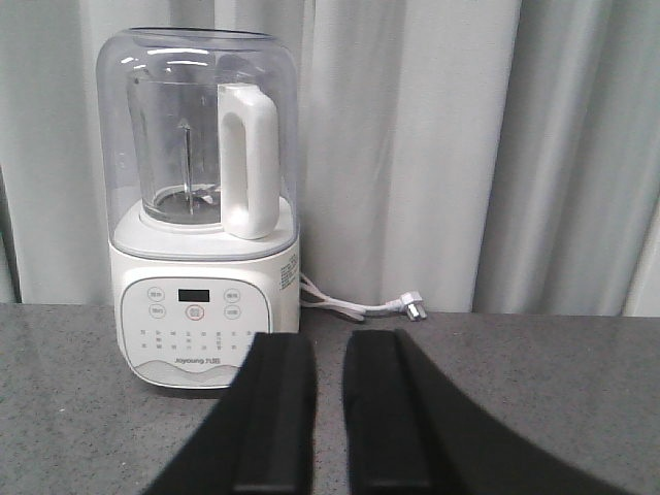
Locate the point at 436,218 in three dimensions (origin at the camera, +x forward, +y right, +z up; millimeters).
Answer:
(695, 143, 19)

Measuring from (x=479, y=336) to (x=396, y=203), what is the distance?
0.209 metres

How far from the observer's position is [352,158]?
2.162ft

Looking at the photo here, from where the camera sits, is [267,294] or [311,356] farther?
[267,294]

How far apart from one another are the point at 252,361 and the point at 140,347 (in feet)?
1.549

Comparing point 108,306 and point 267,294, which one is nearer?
point 267,294

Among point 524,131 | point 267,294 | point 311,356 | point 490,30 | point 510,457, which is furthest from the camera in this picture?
point 524,131

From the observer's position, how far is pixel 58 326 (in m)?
0.669

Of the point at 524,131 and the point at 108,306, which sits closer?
the point at 524,131

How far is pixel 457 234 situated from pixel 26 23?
58.2cm

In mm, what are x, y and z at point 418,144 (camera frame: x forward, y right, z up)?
(664, 113, 113)

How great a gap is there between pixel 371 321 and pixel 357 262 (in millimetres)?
83

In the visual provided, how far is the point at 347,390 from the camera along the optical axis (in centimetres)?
9.1

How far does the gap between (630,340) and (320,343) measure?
42.0 cm

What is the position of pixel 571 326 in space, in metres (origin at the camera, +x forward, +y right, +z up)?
(0.724, 0.337, -0.132)

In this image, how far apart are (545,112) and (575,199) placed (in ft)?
0.480

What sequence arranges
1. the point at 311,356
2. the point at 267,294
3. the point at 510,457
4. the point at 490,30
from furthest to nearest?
1. the point at 490,30
2. the point at 267,294
3. the point at 311,356
4. the point at 510,457

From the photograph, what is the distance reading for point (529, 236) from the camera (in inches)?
28.04

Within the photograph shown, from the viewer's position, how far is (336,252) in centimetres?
70.5

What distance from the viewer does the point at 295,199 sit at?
0.590 meters

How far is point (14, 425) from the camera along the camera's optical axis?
0.514 metres

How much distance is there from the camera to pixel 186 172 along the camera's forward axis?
1.749 feet

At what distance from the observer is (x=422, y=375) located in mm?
90
